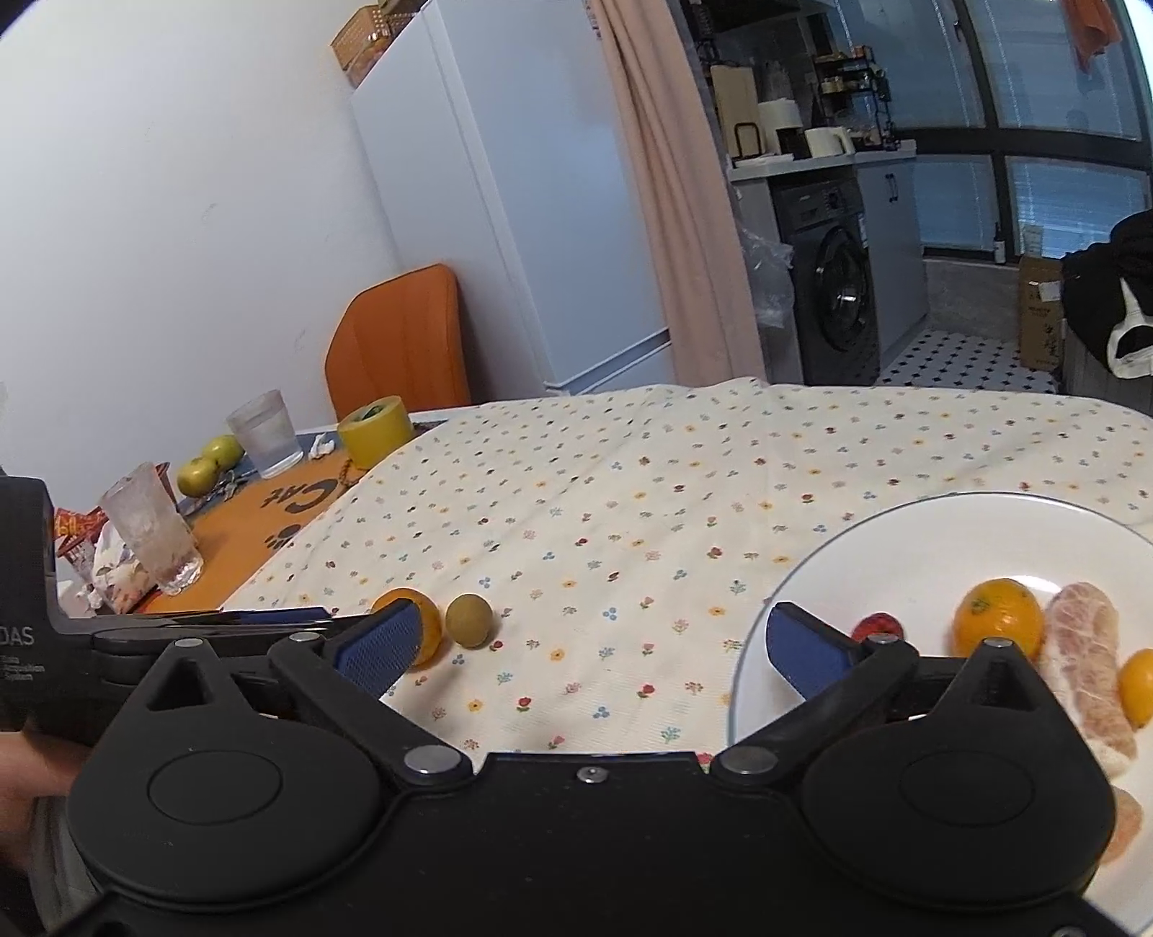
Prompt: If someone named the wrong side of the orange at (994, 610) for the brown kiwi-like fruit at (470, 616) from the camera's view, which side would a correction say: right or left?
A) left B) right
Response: A

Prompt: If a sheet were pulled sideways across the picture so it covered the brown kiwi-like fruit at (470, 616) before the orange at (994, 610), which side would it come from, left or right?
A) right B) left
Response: B

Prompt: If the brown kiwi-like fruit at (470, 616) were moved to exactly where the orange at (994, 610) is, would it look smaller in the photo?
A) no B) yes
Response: A

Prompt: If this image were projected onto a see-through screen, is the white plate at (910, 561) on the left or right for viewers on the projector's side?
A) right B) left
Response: A

